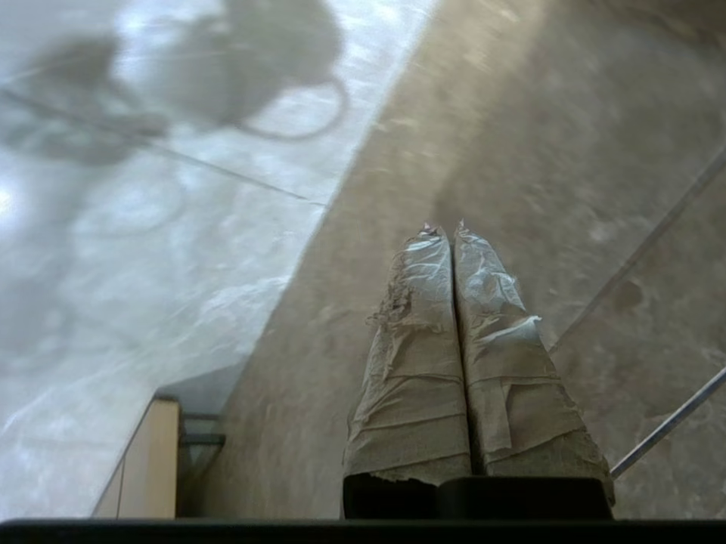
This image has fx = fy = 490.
the surface at (543,162) observed depth (meters) ... 0.39
the surface at (160,505) depth (meters) ... 0.72
the surface at (11,248) depth (meters) ... 0.64
Euclidean distance the glossy marble floor located at (148,287) to the surface at (576,262) (meters) ... 0.61
sensor-to-glossy marble floor located at (148,287) distance (meters) ... 0.74
